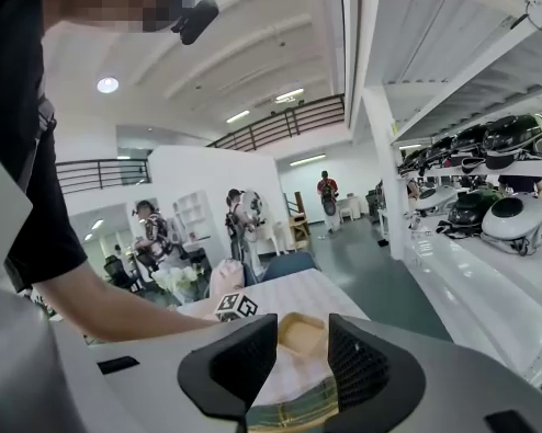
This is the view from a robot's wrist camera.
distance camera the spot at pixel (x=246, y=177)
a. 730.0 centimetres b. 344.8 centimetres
b.
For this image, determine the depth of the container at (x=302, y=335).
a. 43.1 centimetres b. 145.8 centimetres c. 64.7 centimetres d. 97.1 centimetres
a.
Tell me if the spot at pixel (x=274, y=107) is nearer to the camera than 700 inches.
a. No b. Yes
b.
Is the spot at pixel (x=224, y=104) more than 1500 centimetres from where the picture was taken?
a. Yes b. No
b.
